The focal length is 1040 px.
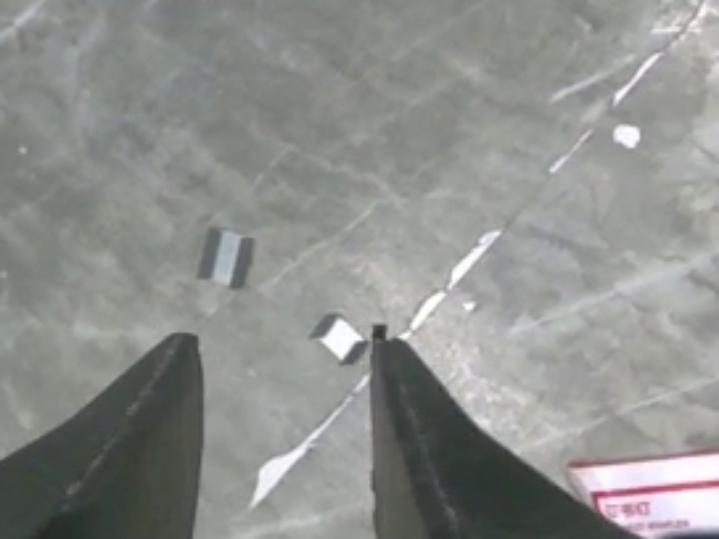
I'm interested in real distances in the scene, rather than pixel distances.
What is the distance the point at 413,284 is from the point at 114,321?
0.106 m

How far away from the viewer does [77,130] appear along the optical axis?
35.0 cm

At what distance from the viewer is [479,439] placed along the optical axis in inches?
4.10

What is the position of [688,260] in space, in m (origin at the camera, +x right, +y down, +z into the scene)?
(0.081, -0.002, 0.260)

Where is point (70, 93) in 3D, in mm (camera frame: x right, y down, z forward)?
(-100, -61, 352)

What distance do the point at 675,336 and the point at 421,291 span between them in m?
0.069

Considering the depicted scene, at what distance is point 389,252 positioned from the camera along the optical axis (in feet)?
0.971

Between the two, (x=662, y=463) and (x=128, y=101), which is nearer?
(x=662, y=463)

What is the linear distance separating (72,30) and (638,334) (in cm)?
21.6

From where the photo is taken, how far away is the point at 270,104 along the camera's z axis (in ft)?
1.037

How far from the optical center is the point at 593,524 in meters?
0.084

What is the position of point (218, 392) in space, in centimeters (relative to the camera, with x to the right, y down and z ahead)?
(-4.4, 3.7, 31.9)

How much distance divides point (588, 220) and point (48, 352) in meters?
0.187

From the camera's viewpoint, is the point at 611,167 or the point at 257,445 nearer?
the point at 611,167

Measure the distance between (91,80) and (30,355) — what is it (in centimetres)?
9.6

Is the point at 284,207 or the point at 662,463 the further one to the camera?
the point at 284,207

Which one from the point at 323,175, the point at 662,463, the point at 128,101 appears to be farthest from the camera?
the point at 128,101

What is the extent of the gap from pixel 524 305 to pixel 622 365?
0.030 m

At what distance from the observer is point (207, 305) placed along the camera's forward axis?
323 millimetres

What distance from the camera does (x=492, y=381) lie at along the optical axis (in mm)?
281

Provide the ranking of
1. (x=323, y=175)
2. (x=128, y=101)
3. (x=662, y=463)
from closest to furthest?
(x=662, y=463)
(x=323, y=175)
(x=128, y=101)

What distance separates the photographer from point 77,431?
0.345 feet

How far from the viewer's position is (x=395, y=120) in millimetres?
298
